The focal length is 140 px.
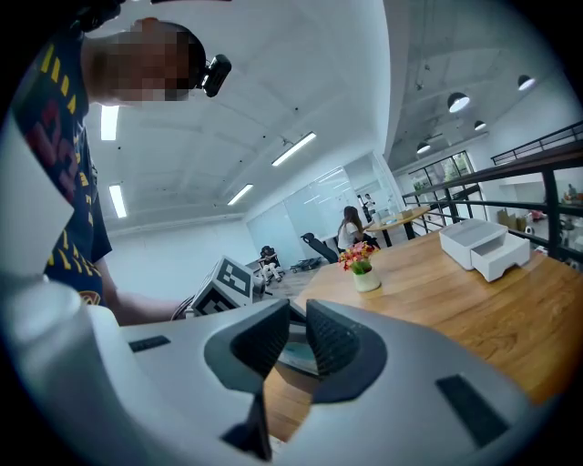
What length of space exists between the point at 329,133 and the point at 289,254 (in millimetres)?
3640

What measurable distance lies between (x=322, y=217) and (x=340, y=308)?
3631 mm

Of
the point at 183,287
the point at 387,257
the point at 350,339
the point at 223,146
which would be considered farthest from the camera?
the point at 183,287

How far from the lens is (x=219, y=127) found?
2.096 meters

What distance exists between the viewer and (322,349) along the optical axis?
0.080m

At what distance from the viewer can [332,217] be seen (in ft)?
11.352

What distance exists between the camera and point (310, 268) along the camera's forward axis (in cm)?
366.2

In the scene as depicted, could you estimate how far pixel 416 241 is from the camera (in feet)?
2.097

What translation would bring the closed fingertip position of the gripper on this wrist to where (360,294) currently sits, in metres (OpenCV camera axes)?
(0.268, 0.195, 0.371)

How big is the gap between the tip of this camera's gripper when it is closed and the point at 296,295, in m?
2.477

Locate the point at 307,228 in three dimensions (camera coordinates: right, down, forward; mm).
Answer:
(402, -54, 3874)

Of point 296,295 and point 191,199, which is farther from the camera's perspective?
point 191,199

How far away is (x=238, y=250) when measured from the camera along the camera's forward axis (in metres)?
4.538

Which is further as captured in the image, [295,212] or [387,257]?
[295,212]

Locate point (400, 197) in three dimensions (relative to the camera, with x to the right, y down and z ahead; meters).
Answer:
(2.400, -0.738, 2.591)

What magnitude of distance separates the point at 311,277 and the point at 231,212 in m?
3.402

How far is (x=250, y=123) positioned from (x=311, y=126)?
1.471 metres

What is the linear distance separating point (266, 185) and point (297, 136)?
1.797m

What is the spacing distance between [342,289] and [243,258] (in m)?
4.497

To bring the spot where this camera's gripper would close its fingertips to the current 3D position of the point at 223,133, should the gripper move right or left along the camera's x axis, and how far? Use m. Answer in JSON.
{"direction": "left", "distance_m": 1.400}

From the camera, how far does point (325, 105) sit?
90.79 inches

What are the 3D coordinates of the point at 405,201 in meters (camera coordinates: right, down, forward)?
(2.998, -0.780, 3.031)

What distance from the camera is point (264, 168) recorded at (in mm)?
3893

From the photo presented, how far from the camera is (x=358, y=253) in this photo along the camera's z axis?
0.477 metres

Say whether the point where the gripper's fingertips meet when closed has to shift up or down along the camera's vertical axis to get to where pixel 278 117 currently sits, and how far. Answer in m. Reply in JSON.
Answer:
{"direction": "up", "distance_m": 2.419}

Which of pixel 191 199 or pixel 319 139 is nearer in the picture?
pixel 319 139

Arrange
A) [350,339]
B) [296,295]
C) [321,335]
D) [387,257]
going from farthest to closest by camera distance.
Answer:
[296,295]
[387,257]
[321,335]
[350,339]
